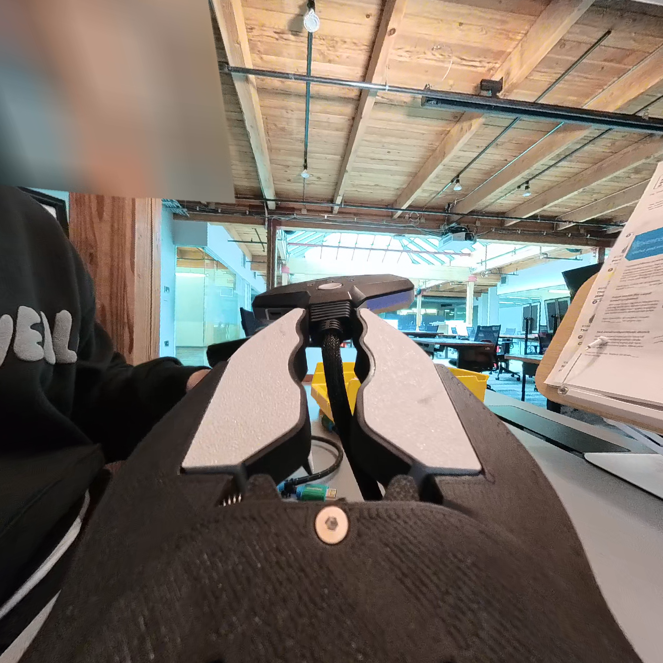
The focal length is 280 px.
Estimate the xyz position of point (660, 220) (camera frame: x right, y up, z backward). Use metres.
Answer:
(0.483, 0.164, -0.409)

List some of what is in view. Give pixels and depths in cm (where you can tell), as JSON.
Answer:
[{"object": "black switch", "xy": [333, 291], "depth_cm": 15.5}, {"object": "bin", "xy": [320, 384]}]

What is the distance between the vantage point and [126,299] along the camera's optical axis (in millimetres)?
800

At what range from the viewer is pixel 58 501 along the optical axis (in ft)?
0.89

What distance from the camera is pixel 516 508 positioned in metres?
0.06

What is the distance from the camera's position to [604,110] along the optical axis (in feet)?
9.61

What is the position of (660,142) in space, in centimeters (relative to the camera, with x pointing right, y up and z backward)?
(406.7, 234.4, -344.3)

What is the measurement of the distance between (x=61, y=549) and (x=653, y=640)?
47.3 centimetres

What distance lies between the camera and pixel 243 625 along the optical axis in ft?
0.13

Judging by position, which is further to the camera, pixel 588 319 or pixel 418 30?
pixel 418 30

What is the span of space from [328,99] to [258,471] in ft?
13.13

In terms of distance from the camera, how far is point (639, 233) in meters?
0.42

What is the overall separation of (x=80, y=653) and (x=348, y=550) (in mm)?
38

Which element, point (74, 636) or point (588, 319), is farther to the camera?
point (588, 319)

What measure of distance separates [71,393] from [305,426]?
1.345 ft

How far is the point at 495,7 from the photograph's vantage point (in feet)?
7.15

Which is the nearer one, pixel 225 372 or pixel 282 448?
pixel 282 448

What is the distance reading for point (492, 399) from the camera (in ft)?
2.48
